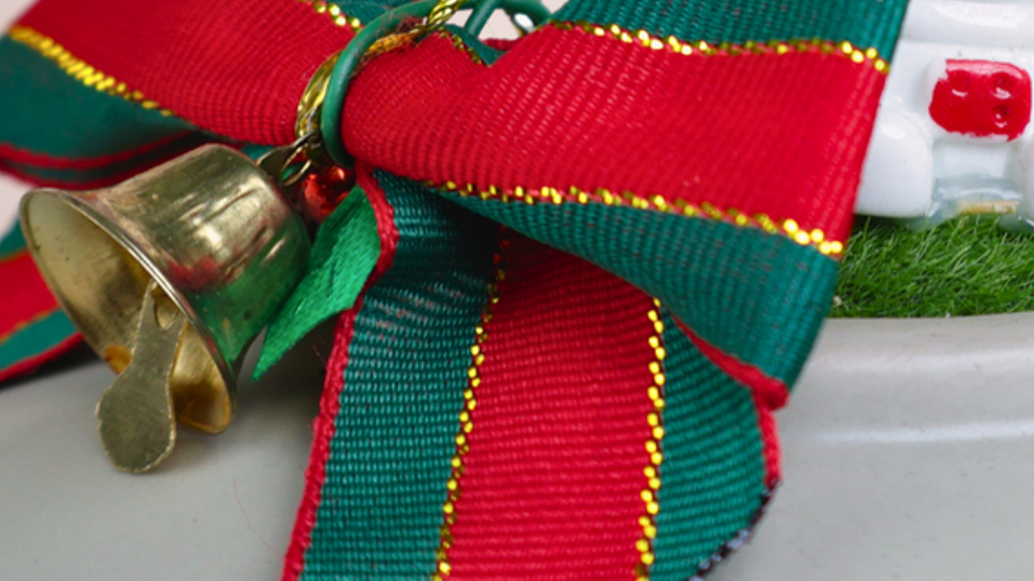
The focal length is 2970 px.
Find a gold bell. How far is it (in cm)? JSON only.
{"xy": [169, 285], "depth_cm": 17.7}
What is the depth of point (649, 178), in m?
0.171
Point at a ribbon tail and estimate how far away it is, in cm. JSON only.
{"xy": [471, 525], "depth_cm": 17.0}
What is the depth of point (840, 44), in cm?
17.3
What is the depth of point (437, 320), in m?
0.182
